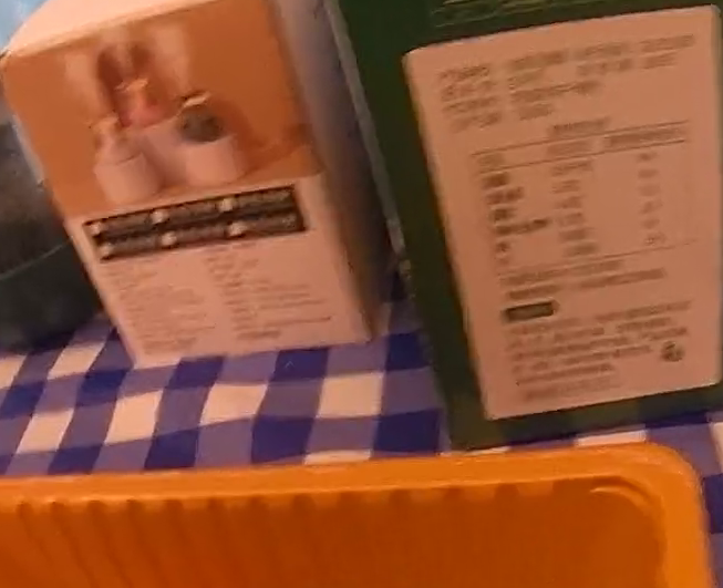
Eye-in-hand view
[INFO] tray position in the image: 313,512
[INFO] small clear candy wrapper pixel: Not in the image
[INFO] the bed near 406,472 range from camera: Not visible
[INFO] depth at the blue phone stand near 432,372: Blue phone stand not found
